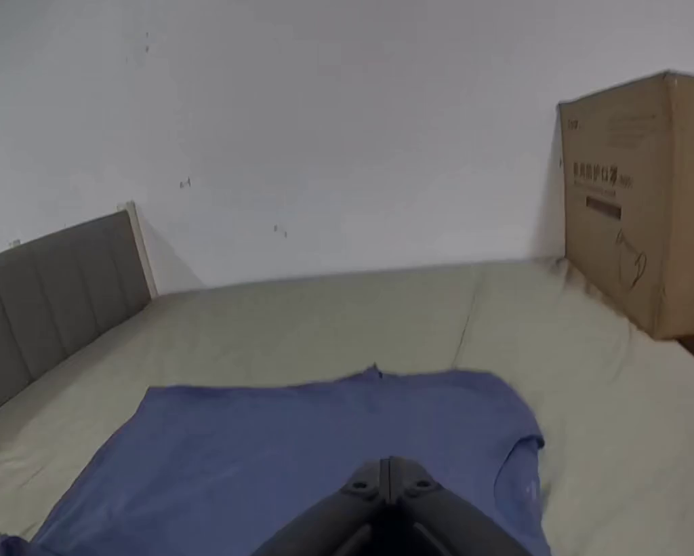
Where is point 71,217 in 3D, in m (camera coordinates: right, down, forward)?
(-1.236, -0.287, 1.444)

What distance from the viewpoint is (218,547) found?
33.1cm

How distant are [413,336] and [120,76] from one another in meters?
1.437

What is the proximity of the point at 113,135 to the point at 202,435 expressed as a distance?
1308 millimetres

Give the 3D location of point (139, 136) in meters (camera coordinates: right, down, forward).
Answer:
(-0.787, -0.538, 1.275)

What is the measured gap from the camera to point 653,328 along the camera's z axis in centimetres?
57.6

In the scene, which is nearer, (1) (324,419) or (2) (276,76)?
(1) (324,419)

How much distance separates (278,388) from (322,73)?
3.139 feet

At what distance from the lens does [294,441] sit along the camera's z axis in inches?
19.73

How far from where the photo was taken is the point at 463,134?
109.3 cm

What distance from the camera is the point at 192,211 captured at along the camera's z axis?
1.330m

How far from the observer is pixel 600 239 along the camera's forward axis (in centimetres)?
82.6

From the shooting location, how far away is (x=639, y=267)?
63.3cm

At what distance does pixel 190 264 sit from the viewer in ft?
4.579

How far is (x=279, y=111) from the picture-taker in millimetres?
1170

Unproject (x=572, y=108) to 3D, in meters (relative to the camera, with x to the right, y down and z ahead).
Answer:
(0.623, -0.493, 0.901)

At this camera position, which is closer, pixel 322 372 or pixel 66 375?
pixel 322 372

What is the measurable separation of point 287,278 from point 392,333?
2.098 feet

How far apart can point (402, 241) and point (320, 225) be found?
27.4cm

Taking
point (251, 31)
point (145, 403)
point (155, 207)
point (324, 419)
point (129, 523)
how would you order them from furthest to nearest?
1. point (155, 207)
2. point (251, 31)
3. point (145, 403)
4. point (324, 419)
5. point (129, 523)

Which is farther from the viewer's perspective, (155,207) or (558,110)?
(155,207)

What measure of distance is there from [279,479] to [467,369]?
34.6 centimetres

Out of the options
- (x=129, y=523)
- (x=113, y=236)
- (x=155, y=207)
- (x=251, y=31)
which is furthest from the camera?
(x=155, y=207)
